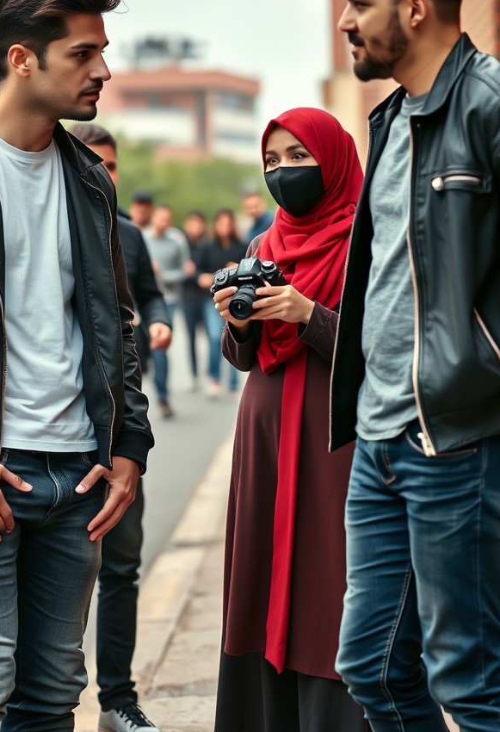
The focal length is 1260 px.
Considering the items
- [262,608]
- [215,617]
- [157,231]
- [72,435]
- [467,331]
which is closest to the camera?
[467,331]

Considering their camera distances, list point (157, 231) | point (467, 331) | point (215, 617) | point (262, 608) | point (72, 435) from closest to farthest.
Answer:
point (467, 331) < point (72, 435) < point (262, 608) < point (215, 617) < point (157, 231)

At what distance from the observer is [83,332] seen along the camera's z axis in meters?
3.12

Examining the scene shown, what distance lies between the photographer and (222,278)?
3450 millimetres

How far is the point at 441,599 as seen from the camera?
2665mm

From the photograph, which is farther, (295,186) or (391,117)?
(295,186)

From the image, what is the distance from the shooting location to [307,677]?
3.54 meters

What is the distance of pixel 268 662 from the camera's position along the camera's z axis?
3.68 m

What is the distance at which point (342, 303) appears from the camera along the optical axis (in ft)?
9.65

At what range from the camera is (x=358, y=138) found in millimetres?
29192

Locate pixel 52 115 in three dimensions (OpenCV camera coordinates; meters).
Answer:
(-0.48, -0.60, 3.02)

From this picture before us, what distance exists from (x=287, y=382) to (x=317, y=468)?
26 cm

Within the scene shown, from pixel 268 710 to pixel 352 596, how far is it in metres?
0.92

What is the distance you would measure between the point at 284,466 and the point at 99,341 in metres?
0.74

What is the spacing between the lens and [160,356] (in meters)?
13.9

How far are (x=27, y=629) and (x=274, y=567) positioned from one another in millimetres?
790

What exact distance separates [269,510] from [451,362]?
1.23m

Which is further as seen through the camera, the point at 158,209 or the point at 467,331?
the point at 158,209

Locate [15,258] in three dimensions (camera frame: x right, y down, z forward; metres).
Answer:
(-0.56, -0.26, 3.01)

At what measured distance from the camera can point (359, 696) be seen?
2915mm

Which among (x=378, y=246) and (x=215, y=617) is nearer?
(x=378, y=246)

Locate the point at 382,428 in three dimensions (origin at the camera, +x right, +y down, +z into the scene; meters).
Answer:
(0.29, 0.14, 2.80)

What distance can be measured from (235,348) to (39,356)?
836mm
